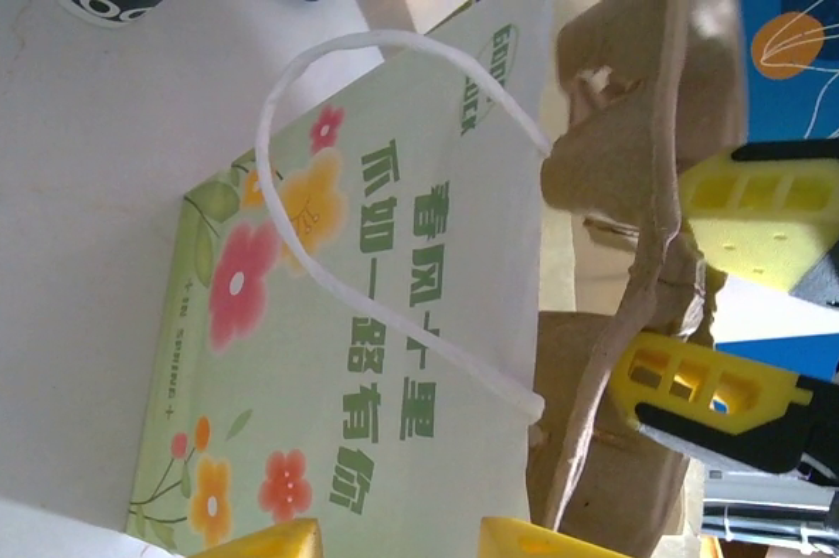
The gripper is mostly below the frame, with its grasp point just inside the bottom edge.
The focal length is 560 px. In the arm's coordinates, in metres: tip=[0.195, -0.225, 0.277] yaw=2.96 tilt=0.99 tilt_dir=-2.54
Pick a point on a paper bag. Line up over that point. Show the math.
Paper bag: pixel (294, 407)
Going straight down, the gripper lands at: (10, 480)
Error right in the image ≈ 0.056 m
Error up in the image ≈ 0.031 m
Image right, in the arm's axes = (cos(yaw), sin(yaw)) = (cos(2.96), sin(2.96)) = (-0.984, 0.181)
Image up, in the arm's axes = (-sin(yaw), cos(yaw)) = (-0.181, -0.984)
Move = error right × image right + error up × image up = 0.056 × (-0.984, 0.181) + 0.031 × (-0.181, -0.984) = (-0.061, -0.020) m
Goal = tip + move = (0.195, -0.225) + (-0.061, -0.020) = (0.134, -0.245) m
Distance to move = √((-0.061)² + (-0.020)²) = 0.064 m
Already lined up (within 0.02 m)? 0.064 ≥ 0.02, so no
